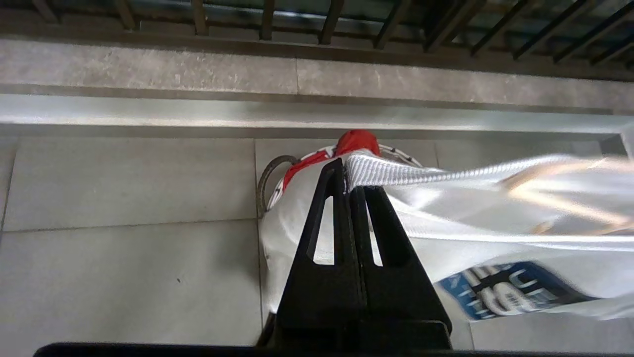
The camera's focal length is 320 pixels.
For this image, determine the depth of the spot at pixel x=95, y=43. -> Approximately 0.645 metres.
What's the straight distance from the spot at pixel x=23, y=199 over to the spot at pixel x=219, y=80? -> Approximately 0.599 metres.
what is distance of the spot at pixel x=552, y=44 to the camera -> Approximately 0.820 metres.
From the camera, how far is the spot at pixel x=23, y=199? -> Approximately 0.803 metres.
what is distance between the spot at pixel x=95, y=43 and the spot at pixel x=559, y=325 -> Approximately 1.472 metres.
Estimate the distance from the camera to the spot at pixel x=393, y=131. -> Approximately 1.007 metres.
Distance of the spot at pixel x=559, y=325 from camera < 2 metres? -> Yes.
